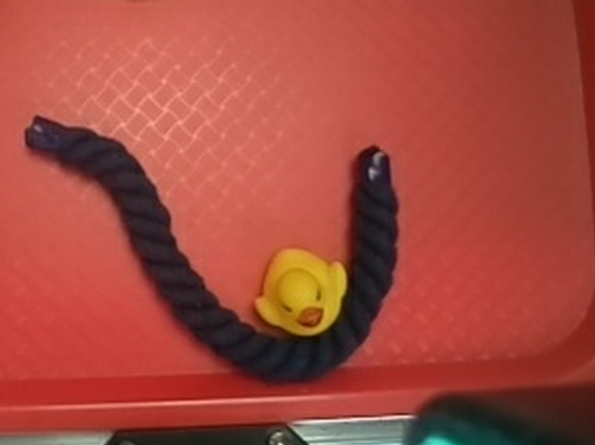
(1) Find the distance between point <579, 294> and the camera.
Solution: 316 millimeters from the camera.
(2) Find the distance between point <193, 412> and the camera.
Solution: 266 millimeters from the camera.
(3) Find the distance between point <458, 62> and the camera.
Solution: 314 millimeters from the camera.
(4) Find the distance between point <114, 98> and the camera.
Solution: 283 millimeters from the camera.
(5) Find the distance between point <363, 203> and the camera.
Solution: 295 millimeters from the camera.
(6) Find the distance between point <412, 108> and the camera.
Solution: 308 millimeters from the camera.
